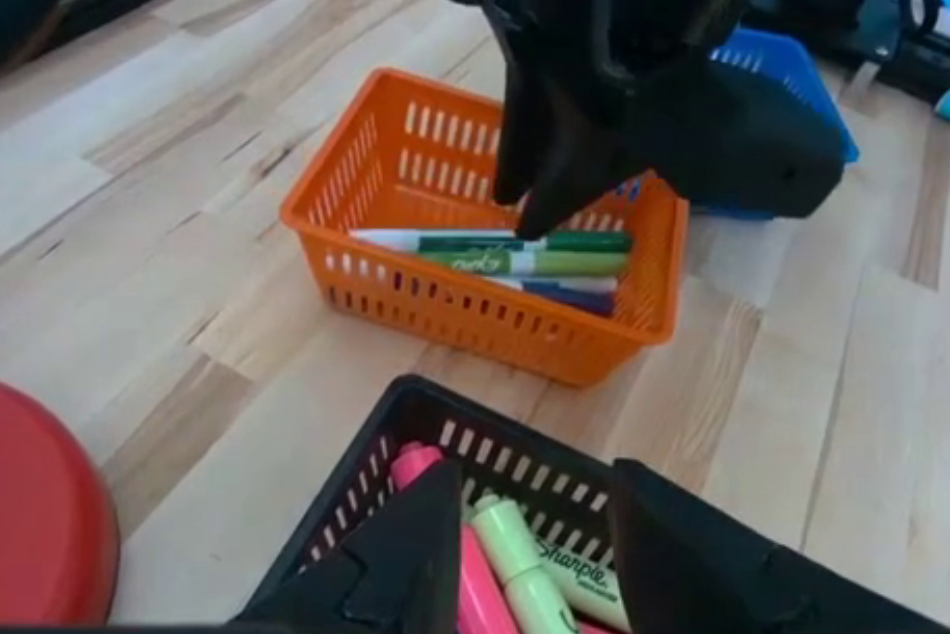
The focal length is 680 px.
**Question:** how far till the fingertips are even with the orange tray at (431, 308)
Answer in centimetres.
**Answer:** 16.8 cm

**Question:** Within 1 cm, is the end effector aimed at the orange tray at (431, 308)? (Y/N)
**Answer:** N

